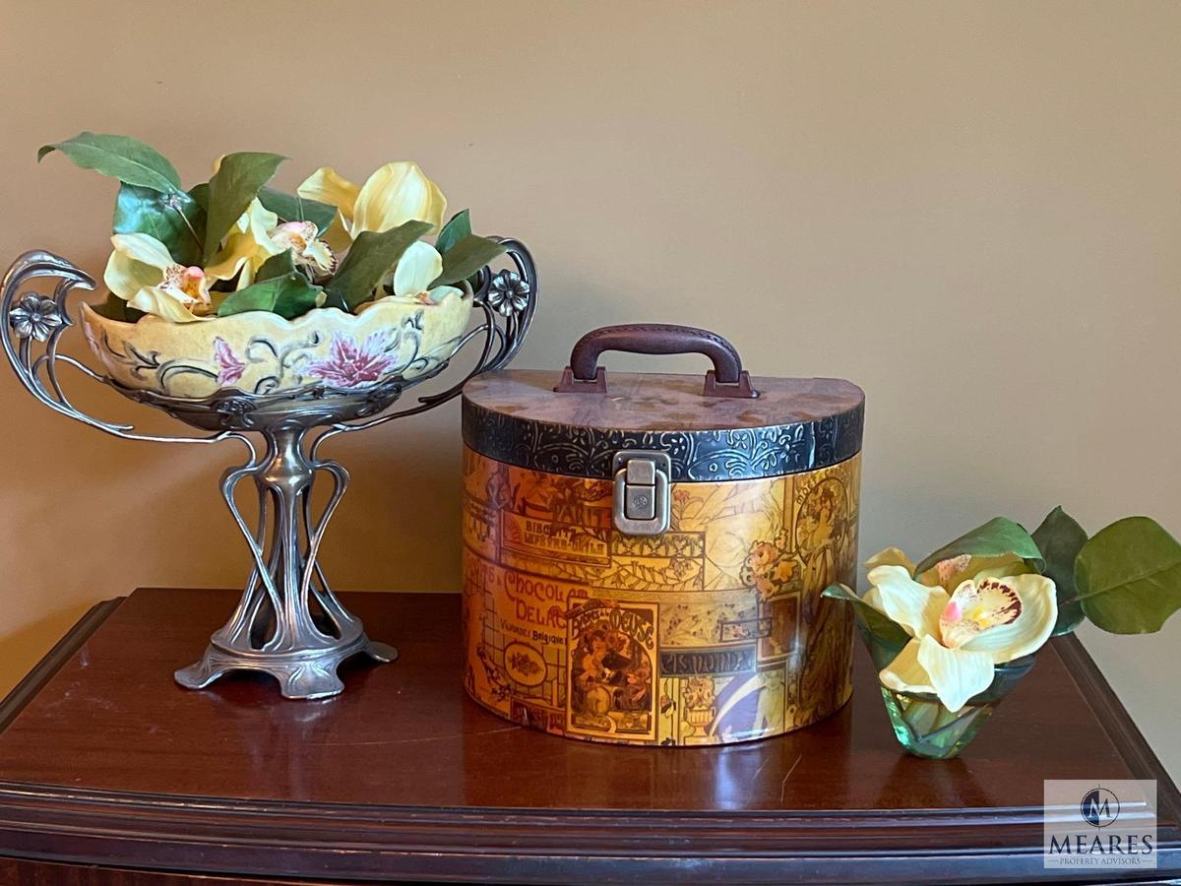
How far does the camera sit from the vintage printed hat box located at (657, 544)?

120 centimeters

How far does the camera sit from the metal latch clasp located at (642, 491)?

119 centimeters

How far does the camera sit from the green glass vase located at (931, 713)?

121 centimeters

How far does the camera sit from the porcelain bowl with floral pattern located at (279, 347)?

120 centimeters

